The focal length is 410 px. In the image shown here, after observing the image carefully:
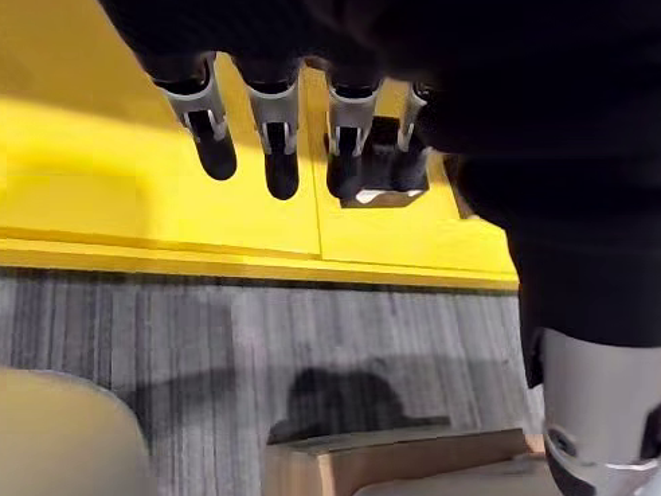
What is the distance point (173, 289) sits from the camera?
56.7cm

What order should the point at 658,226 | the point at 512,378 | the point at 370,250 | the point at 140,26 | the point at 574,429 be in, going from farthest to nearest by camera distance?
1. the point at 512,378
2. the point at 370,250
3. the point at 574,429
4. the point at 140,26
5. the point at 658,226

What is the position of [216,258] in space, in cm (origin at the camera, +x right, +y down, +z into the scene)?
(-10.8, 1.0, 39.9)

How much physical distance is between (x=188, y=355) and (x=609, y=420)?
53.0 centimetres

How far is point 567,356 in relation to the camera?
86 mm

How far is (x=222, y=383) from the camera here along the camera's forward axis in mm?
551

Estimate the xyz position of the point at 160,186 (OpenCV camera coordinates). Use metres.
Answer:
(-0.157, -0.057, 0.393)

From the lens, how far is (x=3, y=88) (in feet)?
1.205

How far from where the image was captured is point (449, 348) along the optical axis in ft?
2.325

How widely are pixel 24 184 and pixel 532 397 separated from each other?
0.811 meters

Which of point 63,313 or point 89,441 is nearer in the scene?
point 89,441

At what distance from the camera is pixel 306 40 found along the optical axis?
7.0 cm

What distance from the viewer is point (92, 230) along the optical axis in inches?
14.21

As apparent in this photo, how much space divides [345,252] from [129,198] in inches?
8.36

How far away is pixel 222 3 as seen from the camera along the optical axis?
64 millimetres

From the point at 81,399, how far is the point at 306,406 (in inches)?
18.88

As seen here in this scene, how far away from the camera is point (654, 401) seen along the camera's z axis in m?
0.084

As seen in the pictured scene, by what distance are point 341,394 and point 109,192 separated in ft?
1.349

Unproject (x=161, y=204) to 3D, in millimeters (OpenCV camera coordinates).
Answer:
(-154, -39, 387)

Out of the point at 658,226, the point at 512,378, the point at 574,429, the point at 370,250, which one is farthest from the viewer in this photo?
the point at 512,378

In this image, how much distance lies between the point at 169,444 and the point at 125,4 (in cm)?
54.2

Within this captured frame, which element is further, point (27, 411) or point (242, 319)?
point (242, 319)
